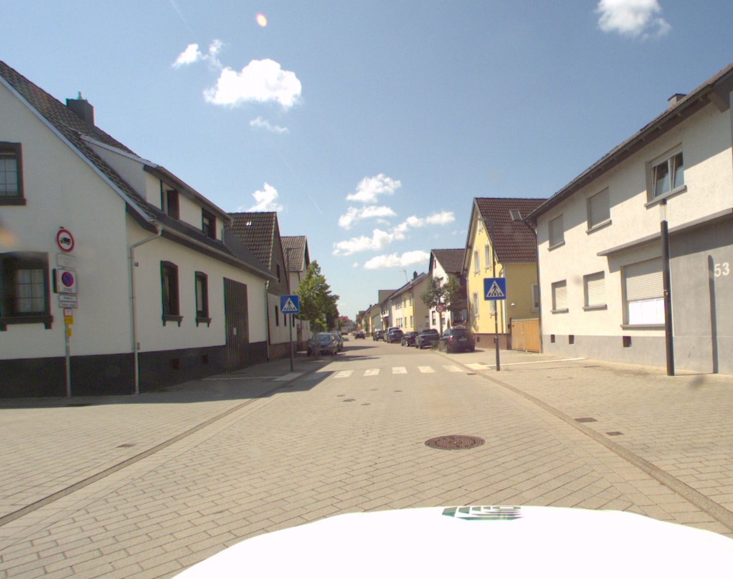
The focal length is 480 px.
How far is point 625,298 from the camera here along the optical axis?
14.8 metres

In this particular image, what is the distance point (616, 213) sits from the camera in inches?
593

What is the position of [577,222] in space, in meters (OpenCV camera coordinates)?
(8.50, -2.68, 18.19)

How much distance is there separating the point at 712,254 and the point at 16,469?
1345 cm

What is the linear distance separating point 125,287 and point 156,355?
7.97 ft

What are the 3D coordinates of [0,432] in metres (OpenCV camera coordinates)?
(-5.94, 2.43, 9.61)

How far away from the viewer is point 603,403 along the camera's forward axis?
792 cm

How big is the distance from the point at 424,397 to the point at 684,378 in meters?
6.22

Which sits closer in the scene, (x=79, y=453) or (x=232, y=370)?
(x=79, y=453)

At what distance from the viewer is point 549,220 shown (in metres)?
21.5

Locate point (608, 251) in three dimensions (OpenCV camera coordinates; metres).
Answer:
(8.12, -1.31, 14.95)

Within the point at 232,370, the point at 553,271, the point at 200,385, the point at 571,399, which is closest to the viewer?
the point at 571,399

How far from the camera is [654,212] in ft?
42.2

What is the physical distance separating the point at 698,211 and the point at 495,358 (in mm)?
11811

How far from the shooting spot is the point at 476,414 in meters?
7.85

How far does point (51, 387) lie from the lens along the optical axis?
14518mm

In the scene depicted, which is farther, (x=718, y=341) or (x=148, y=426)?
(x=718, y=341)

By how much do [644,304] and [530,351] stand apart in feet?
38.2

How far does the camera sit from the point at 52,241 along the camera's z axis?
1483 cm

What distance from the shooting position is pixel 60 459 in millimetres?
7348

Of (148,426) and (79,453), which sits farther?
(148,426)

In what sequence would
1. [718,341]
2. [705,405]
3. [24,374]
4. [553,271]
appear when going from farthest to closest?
[553,271]
[24,374]
[718,341]
[705,405]

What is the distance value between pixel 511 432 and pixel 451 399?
3.45 m
